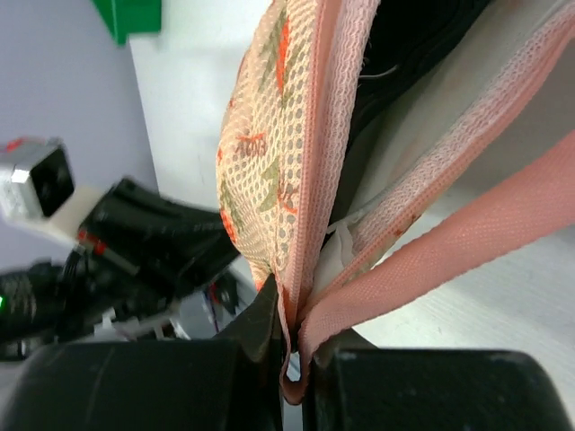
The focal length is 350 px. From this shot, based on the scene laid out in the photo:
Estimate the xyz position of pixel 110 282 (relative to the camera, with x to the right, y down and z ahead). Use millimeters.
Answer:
(-144, 48, 276)

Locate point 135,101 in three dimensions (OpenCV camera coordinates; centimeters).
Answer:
(-31.8, -23.8, 70.0)

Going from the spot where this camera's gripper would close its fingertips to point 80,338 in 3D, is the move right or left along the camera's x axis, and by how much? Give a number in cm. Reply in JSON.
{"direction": "left", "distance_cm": 1.9}

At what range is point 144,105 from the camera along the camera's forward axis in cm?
66.8

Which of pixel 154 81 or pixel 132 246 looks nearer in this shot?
pixel 132 246

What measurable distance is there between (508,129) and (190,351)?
18.3cm

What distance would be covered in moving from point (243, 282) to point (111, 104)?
1.498ft

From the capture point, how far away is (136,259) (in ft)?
0.873

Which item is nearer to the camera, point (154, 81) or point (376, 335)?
point (376, 335)

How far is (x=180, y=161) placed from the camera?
0.582m

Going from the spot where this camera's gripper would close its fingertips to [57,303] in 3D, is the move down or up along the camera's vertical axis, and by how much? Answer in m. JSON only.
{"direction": "down", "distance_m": 0.048}

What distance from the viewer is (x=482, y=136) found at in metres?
0.087

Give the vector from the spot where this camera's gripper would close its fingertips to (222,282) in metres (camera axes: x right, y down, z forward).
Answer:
(-0.112, 0.078, 0.406)

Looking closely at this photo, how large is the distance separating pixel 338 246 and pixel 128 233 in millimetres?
211

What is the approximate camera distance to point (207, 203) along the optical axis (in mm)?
534

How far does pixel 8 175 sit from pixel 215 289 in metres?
0.405

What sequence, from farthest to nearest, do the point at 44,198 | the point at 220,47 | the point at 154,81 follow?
the point at 154,81, the point at 220,47, the point at 44,198

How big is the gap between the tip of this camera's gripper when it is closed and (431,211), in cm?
11.1

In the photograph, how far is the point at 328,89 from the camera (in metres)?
0.092

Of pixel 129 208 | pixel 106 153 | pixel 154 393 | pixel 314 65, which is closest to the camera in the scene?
pixel 154 393

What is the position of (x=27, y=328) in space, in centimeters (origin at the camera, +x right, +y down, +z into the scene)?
(-20.3, 8.1, 26.5)

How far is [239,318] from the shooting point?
8.7 centimetres

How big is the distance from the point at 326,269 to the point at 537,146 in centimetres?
12.4

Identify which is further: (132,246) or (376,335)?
(132,246)

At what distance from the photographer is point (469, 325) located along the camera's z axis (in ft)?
0.709

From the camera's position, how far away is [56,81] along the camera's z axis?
24.20 inches
